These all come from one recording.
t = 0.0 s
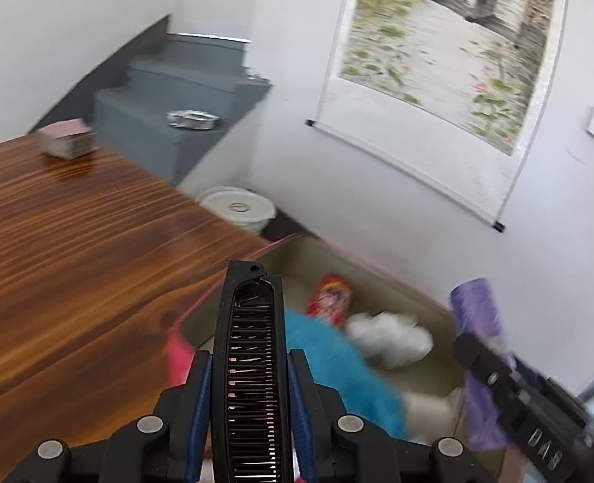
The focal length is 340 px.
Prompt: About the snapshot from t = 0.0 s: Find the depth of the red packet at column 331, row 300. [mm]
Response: roughly 289 millimeters

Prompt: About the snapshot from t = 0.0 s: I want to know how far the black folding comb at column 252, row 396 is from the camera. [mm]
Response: roughly 102 millimeters

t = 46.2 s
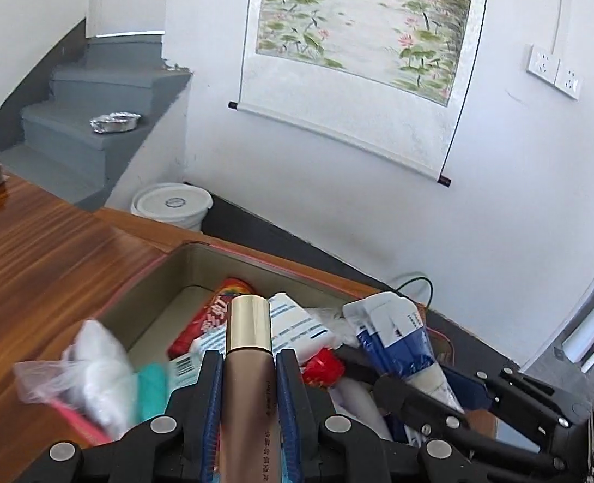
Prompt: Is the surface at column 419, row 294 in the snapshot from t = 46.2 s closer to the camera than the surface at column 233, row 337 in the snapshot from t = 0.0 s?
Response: no

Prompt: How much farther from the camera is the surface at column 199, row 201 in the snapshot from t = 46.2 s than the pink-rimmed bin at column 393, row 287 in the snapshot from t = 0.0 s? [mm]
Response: 958 millimeters

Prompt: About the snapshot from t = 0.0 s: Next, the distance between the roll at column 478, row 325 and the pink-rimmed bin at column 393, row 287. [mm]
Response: roughly 118 millimeters

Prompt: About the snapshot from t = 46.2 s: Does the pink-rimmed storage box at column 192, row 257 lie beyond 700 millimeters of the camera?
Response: no

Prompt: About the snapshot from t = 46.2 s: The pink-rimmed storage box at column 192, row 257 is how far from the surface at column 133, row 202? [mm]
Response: roughly 1077 millimeters

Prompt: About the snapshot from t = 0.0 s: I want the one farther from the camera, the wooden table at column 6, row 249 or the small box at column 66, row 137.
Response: the small box

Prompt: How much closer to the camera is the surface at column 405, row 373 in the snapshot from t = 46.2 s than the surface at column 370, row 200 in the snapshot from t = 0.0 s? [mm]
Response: 1051 millimeters

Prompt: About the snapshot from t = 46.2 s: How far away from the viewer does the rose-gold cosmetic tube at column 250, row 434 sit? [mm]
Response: roughly 88 millimeters

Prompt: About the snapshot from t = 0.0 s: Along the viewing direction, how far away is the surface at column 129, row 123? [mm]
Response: roughly 1347 millimeters

